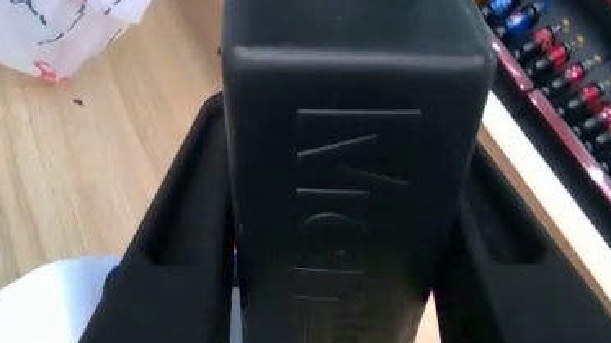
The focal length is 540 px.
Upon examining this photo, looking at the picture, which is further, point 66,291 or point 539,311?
point 66,291

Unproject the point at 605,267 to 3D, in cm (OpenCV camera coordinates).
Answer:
(19.0, 6.0, 35.6)

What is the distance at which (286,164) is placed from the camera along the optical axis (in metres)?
0.071

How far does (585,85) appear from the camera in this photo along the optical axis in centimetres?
164.0

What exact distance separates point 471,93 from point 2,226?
189 millimetres

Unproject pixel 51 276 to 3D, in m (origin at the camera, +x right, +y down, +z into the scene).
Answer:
(-0.061, 0.025, 0.129)

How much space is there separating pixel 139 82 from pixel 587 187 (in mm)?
1709

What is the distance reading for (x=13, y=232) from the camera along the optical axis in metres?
0.200

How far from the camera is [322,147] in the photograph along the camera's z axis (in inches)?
2.73

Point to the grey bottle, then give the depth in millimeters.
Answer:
(356, 142), 69 millimeters

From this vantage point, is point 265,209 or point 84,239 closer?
point 265,209

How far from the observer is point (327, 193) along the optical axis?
0.246 ft

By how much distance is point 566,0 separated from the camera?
170.5cm

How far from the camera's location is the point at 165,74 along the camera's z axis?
0.378 meters

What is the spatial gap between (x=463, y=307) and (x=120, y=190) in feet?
0.703

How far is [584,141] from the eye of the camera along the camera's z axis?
5.356 ft

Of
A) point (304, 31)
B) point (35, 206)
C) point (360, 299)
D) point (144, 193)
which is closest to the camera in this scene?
point (304, 31)

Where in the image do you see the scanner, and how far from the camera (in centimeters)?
(12, 342), 12.7 centimeters
